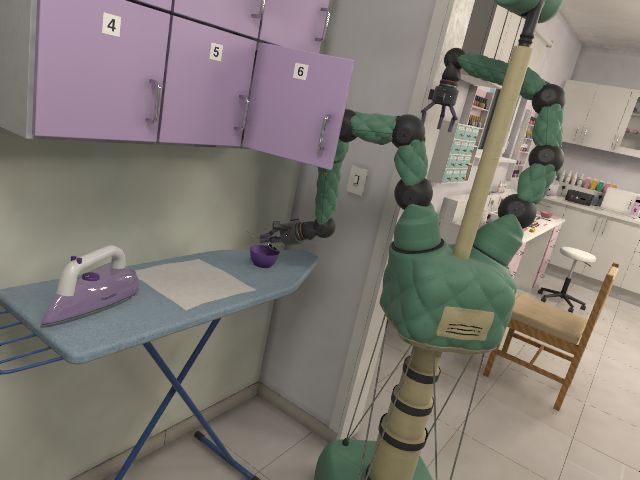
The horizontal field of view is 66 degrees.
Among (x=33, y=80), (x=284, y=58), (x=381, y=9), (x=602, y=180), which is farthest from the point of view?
(x=602, y=180)

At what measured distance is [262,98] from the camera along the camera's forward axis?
4.625ft

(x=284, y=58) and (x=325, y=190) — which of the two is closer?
(x=284, y=58)

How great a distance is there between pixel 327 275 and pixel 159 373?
792 millimetres

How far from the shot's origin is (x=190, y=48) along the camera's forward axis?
1.206 metres

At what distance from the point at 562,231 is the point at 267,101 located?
530.4cm

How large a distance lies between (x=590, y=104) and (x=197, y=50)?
573.0cm

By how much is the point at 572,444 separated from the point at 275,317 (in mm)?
1768

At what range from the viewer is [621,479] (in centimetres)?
245.3

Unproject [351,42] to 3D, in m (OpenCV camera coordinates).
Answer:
(0.126, -0.790, 1.959)

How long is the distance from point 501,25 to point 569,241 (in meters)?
3.552

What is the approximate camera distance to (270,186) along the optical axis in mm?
2054

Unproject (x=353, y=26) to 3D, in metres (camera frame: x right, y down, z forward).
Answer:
(0.133, -0.848, 1.946)

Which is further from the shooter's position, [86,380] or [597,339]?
[597,339]

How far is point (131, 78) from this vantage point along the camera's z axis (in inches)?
43.59

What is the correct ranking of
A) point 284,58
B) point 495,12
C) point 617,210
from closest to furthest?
1. point 284,58
2. point 495,12
3. point 617,210

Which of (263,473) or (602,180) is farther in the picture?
(602,180)

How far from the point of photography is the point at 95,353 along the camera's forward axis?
3.526 ft

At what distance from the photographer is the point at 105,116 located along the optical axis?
3.567 ft

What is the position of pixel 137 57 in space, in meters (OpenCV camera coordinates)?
(-0.411, -0.411, 1.102)

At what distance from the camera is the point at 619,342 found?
14.028 feet

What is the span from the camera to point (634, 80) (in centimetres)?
568.1

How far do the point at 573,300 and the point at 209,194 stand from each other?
437.9 centimetres
